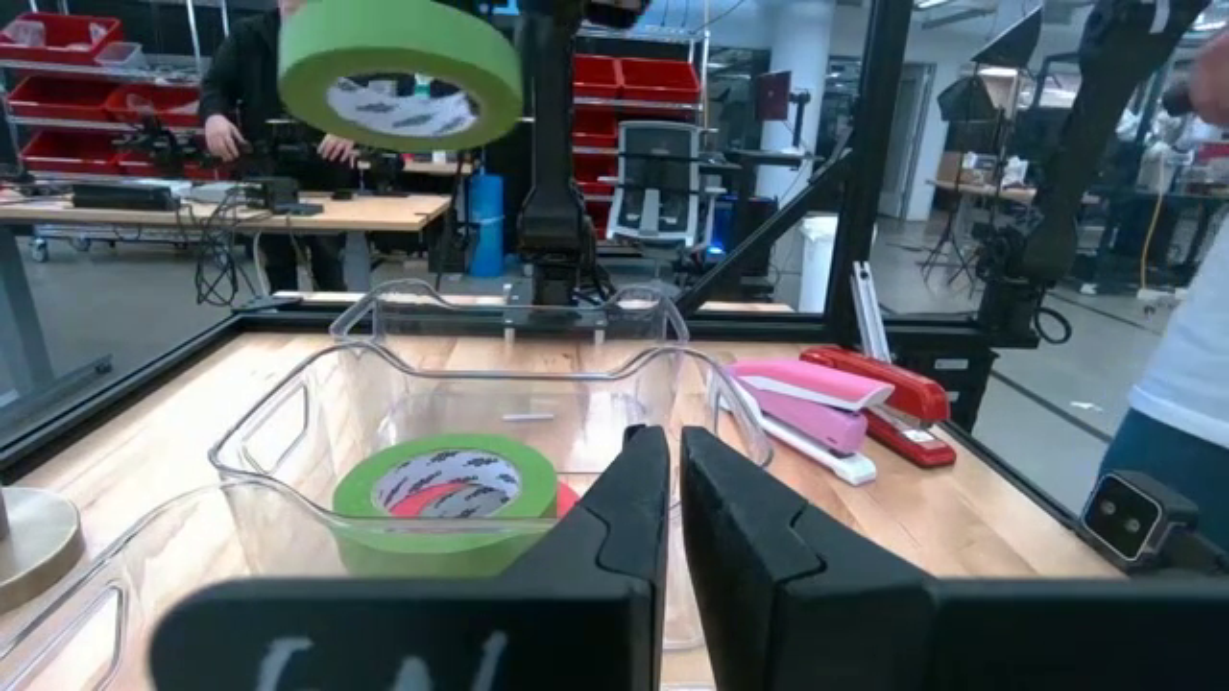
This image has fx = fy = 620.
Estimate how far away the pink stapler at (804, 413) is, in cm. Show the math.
Physical span ≈ 6.9 cm
Edge pixels: (795, 447), (817, 365)
Span in the image = √((817 − 795)² + (447 − 365)²) = 85 px
Distance = focal length × physical span ÷ span in the image = 620 × 6.9 ÷ 85 = 50.3 cm
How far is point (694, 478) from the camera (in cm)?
8.9
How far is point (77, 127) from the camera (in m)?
2.999
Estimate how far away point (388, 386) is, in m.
0.457
